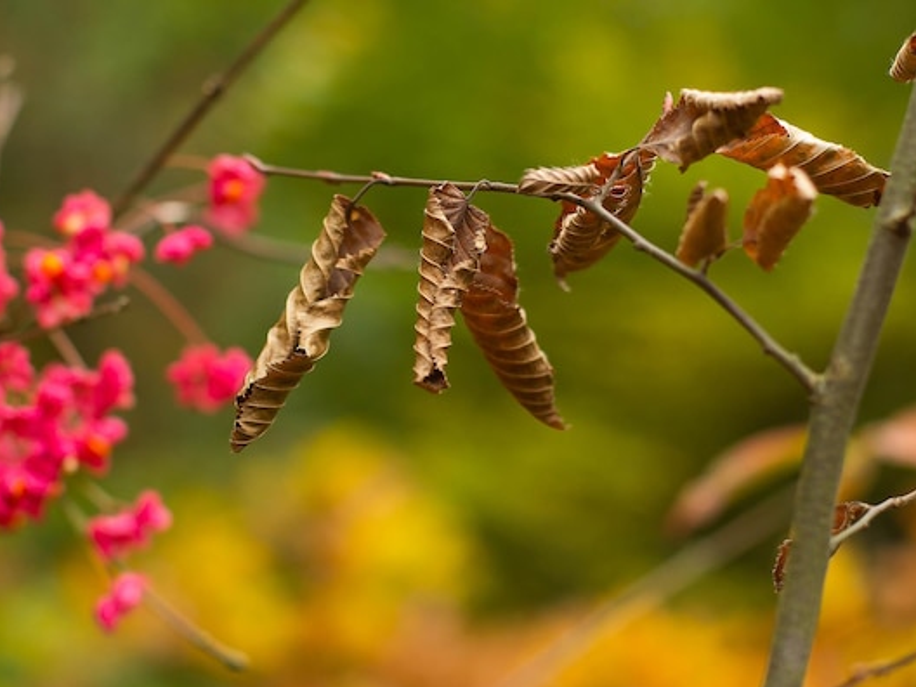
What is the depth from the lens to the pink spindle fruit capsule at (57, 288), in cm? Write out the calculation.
Edges: (51, 248), (51, 329)
True size across the line of sight ~ 2.1 cm
Size in the image = 329 - 248 = 81 px
Focal length ~ 6140 px
Distance from the camera = focal length * true size / size in the image = 6140 * 2.1 / 81 = 159.2 cm
